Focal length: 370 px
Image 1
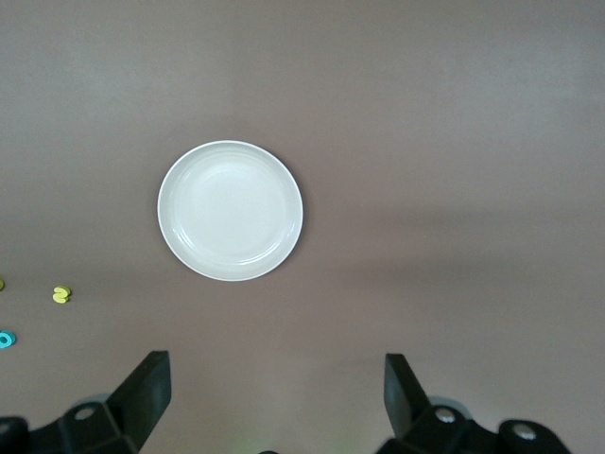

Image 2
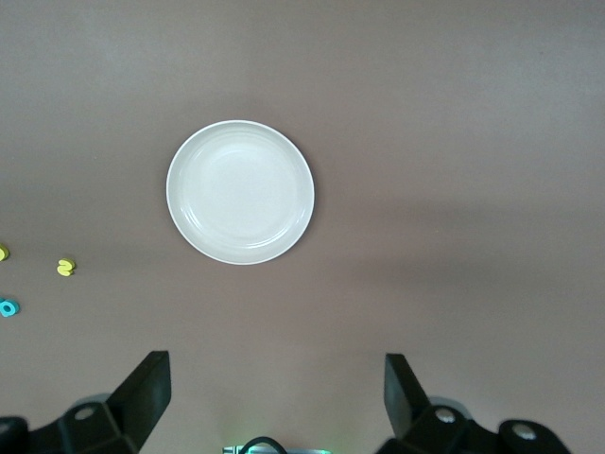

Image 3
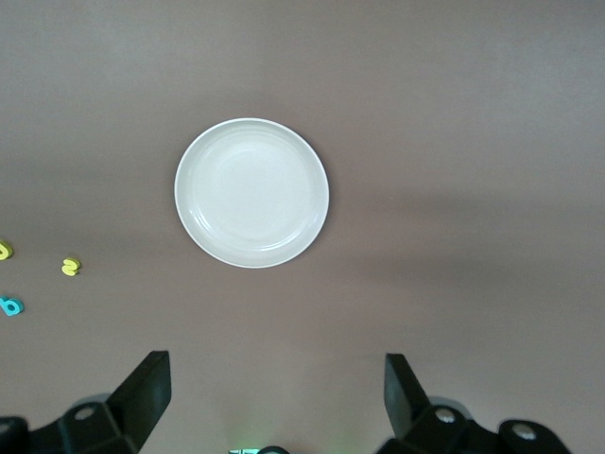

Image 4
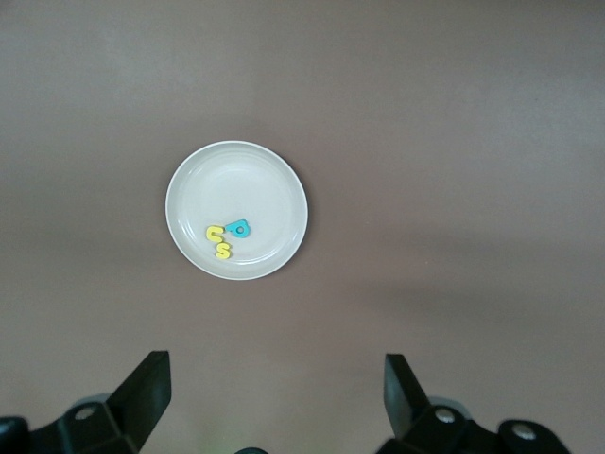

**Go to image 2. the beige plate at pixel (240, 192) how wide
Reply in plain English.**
The breadth of the beige plate at pixel (240, 192) is about 0.200 m.

